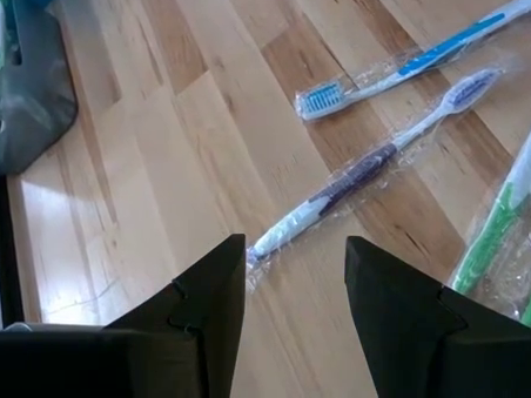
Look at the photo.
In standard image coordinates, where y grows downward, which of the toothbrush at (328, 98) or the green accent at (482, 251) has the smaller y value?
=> the toothbrush
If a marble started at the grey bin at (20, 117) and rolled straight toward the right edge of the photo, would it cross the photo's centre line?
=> yes
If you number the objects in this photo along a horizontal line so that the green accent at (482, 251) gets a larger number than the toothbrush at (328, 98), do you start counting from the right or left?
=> left
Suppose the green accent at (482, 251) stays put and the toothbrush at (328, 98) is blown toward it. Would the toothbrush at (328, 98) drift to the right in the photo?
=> yes
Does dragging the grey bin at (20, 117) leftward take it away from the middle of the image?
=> yes
